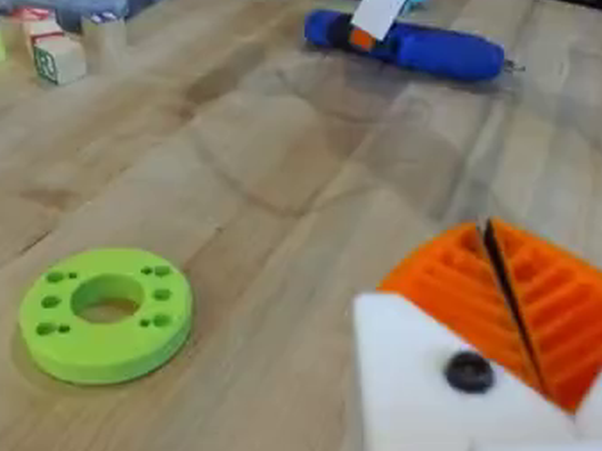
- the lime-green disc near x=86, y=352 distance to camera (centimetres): 32.4
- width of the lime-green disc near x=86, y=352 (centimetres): 8.7
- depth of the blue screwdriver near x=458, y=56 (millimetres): 634
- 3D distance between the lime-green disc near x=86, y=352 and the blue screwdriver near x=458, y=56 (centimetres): 45.6
